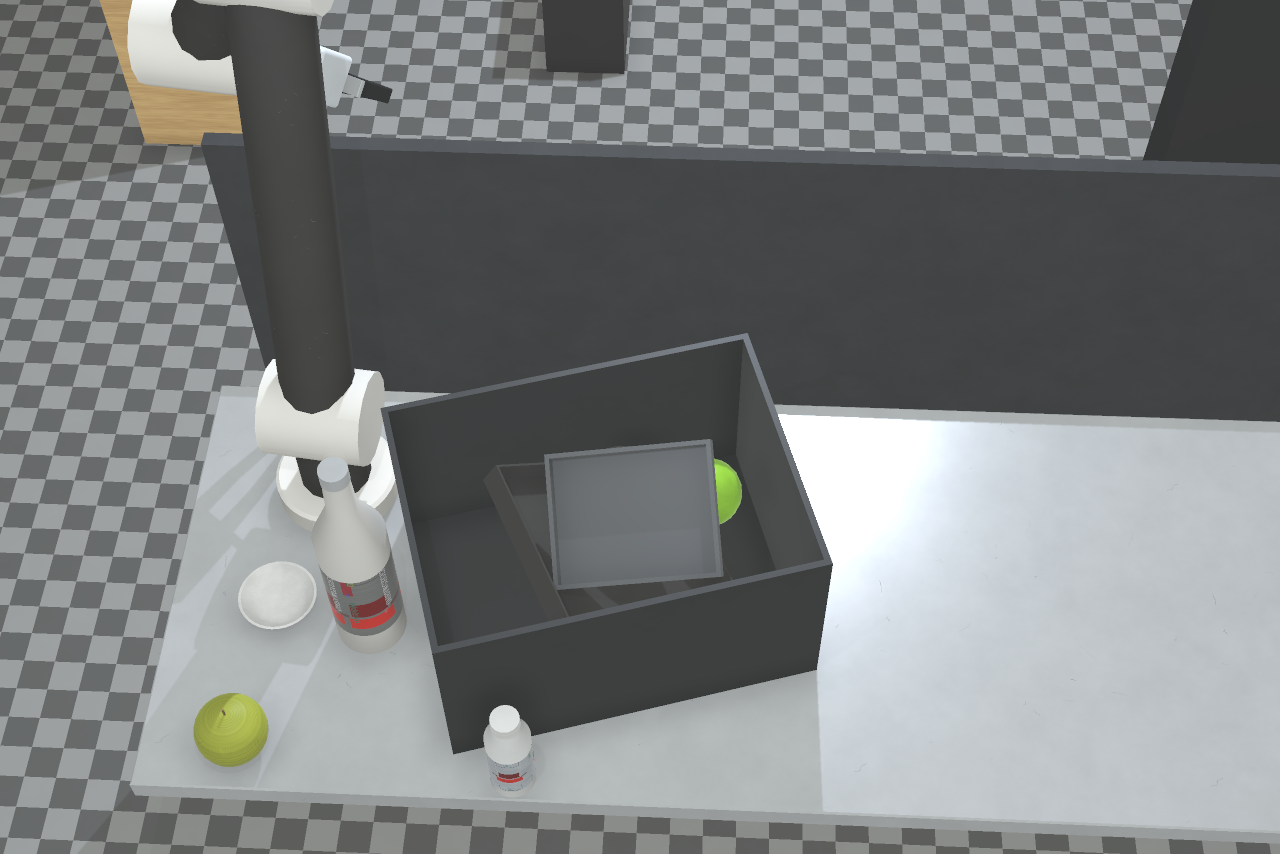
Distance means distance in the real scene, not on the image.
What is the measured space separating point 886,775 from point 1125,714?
0.27 meters

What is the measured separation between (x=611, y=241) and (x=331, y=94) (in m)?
0.42

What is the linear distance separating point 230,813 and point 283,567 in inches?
30.06

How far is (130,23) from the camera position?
1736 millimetres

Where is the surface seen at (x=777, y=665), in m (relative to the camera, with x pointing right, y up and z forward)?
(0.146, -0.254, 1.913)

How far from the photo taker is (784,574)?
69.26 inches

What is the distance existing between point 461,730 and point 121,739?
1.04 m

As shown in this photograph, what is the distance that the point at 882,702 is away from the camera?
1.92m

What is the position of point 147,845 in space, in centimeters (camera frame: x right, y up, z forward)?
(-71.2, -60.5, 259.7)

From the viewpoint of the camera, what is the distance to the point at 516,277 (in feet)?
7.40

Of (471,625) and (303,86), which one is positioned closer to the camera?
(303,86)

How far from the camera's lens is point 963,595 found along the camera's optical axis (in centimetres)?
199.7

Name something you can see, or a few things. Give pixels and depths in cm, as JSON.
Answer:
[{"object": "tray", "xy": [633, 515], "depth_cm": 182.5}, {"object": "bowl", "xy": [277, 595], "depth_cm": 199.9}]

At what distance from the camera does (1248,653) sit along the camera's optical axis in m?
1.95

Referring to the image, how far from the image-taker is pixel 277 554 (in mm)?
2035

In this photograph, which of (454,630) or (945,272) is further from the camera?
(945,272)

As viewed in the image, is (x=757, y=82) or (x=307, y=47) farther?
(x=757, y=82)

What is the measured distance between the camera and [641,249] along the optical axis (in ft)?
7.22
